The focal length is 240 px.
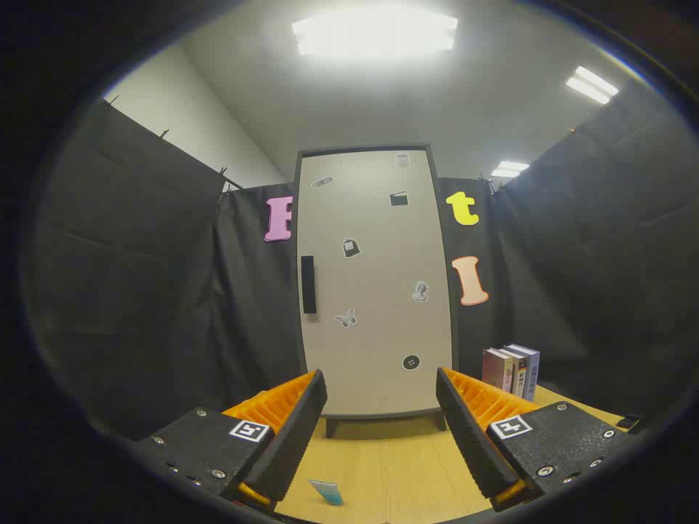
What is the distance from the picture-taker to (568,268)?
67.6cm

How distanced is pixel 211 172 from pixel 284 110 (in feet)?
3.550

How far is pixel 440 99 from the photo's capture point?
5.036 ft

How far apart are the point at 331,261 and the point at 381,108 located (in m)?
2.042

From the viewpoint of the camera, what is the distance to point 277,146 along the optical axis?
229.1 cm

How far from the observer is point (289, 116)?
71.02 inches

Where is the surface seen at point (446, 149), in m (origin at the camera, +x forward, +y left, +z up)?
(2.315, -1.067, 1.522)

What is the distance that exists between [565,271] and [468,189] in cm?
96.4

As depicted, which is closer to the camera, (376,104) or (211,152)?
(211,152)

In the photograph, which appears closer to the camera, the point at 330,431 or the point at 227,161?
the point at 330,431

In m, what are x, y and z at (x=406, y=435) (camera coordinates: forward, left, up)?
(0.458, -0.130, -0.530)

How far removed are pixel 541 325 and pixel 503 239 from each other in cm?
62.2

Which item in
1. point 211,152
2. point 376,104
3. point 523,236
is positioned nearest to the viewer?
point 523,236

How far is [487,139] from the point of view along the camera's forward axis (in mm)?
1987

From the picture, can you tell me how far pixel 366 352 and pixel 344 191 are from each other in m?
0.438

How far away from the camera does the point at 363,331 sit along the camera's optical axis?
0.497 metres

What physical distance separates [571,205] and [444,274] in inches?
29.59

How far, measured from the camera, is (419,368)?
46.4cm

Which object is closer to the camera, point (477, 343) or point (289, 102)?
point (477, 343)

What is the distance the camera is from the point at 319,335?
50.4 centimetres

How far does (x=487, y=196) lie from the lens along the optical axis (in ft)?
4.465

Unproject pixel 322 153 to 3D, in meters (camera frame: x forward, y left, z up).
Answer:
(0.610, 0.087, 0.349)

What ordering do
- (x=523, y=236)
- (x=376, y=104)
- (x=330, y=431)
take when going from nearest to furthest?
(x=330, y=431) < (x=523, y=236) < (x=376, y=104)
